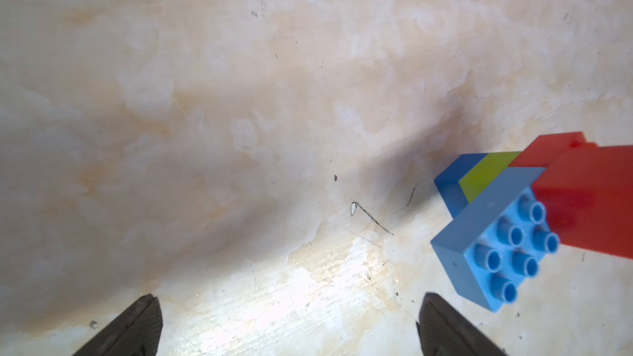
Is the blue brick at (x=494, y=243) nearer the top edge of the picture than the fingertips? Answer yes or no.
Yes.
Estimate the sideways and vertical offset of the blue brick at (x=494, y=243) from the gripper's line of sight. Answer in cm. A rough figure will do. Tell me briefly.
Shift it 9 centimeters right and 0 centimeters up.
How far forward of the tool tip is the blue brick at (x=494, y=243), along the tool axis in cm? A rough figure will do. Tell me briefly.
I'd say 3 centimeters.
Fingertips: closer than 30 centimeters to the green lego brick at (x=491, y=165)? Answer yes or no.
yes
